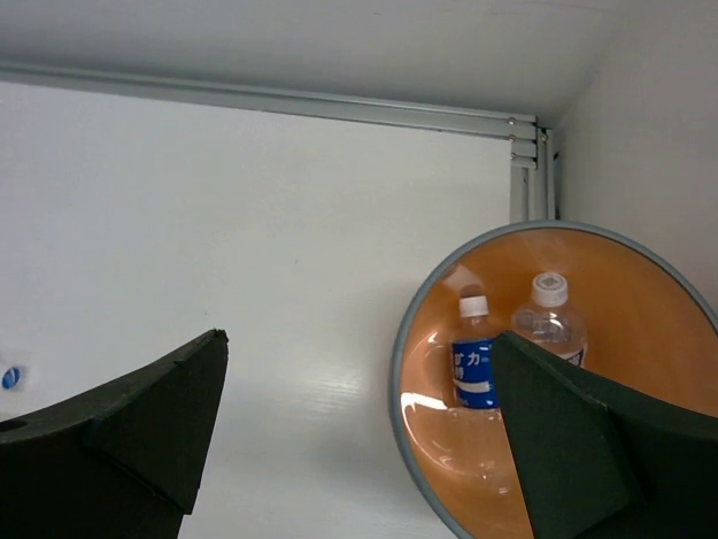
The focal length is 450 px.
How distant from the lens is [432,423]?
515 millimetres

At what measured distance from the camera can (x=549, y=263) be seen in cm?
36.9

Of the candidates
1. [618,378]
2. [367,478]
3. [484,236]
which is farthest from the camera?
[367,478]

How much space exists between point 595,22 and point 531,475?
22.72 inches

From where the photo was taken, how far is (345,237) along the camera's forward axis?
23.23 inches

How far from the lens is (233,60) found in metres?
0.641

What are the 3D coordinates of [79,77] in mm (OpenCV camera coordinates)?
(-414, -285, 674)

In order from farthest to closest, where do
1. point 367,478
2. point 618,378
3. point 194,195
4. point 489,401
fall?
1. point 194,195
2. point 367,478
3. point 489,401
4. point 618,378

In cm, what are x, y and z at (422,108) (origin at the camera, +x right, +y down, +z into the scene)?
(9.2, -23.5, 65.9)

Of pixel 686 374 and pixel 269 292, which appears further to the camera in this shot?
pixel 269 292

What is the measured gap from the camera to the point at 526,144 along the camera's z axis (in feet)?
2.130

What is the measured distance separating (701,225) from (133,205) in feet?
2.062

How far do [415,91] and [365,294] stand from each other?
0.313 metres

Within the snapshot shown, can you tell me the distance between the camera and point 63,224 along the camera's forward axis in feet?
1.933

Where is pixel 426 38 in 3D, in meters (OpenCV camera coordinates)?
(0.086, -0.291, 0.569)

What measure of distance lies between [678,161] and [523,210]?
218 millimetres

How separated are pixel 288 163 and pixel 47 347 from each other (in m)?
0.375

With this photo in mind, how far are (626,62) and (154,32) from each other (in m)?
0.598

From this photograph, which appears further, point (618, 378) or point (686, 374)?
point (618, 378)

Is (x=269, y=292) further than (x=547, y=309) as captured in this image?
Yes

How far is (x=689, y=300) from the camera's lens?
1.031 feet

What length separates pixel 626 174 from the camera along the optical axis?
1.597 ft

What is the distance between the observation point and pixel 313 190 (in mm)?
609
